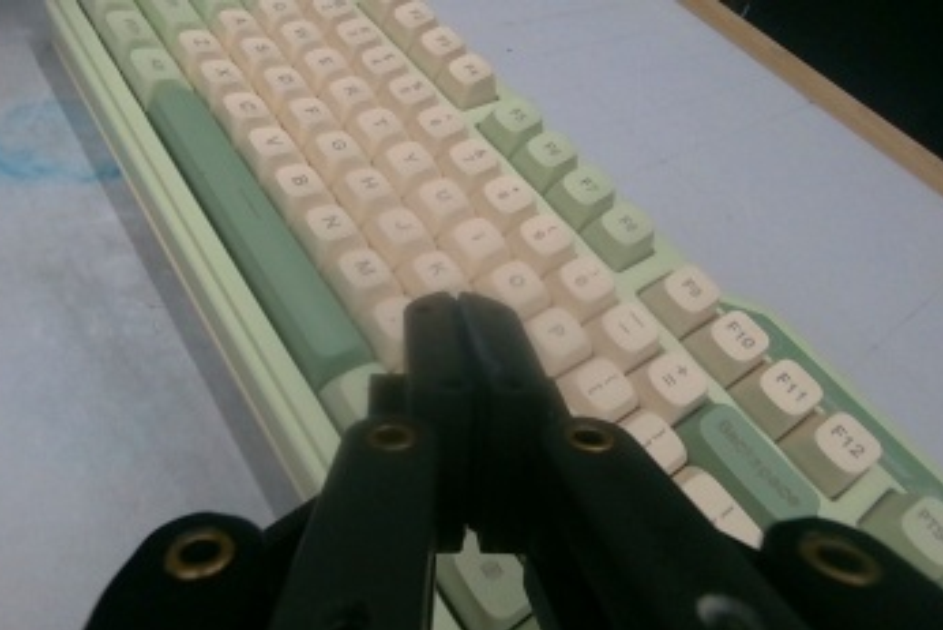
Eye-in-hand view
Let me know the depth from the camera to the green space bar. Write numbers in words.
Seventeen centimetres

